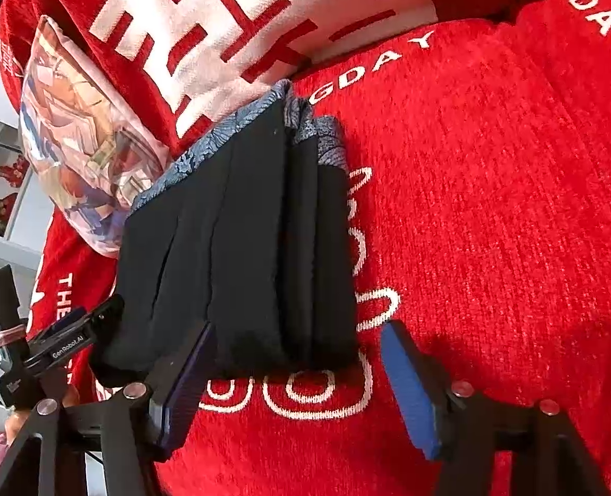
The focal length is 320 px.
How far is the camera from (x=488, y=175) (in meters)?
0.163

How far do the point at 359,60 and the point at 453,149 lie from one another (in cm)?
17.5

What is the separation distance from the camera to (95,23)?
10.82 inches

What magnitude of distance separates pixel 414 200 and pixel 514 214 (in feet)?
0.204

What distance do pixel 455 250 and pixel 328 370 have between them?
0.098 metres

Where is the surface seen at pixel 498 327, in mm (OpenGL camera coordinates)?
(93, -38, -131)

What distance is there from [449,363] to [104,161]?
44.6 centimetres

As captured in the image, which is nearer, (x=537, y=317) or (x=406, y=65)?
(x=537, y=317)

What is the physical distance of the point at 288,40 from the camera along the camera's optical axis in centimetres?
28.9

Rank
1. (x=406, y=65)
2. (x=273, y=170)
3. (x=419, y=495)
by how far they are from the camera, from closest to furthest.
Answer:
1. (x=419, y=495)
2. (x=273, y=170)
3. (x=406, y=65)

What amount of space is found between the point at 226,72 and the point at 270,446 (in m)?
0.372

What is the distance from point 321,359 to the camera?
0.162 meters

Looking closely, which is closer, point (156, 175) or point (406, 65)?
point (406, 65)

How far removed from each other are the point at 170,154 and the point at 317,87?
239mm

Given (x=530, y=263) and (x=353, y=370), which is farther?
(x=353, y=370)

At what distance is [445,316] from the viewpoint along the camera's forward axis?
149 mm

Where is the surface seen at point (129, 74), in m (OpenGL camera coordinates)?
(-0.240, 0.239, -0.345)

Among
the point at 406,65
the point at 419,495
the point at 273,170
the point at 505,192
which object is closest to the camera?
the point at 419,495

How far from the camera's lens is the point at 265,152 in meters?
0.196

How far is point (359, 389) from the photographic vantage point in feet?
0.526

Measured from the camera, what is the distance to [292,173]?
188mm

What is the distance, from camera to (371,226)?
7.71 inches

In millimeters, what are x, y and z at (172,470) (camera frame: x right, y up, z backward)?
(-133, -227, -249)
